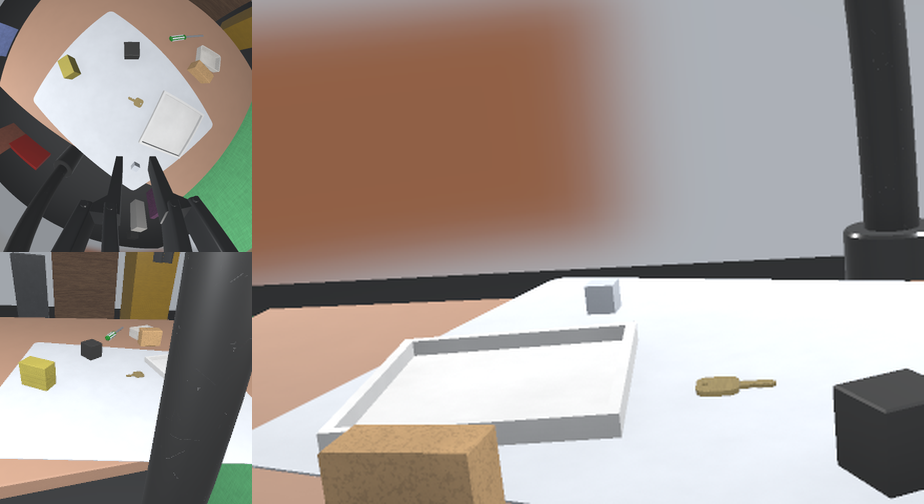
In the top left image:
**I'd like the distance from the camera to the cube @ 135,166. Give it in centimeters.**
39.3cm

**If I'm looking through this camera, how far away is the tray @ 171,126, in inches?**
14.5in

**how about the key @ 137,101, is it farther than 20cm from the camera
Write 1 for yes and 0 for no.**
1

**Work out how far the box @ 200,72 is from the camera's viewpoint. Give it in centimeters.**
26.8cm

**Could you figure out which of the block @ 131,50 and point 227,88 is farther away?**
point 227,88

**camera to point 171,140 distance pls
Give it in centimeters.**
38.5cm

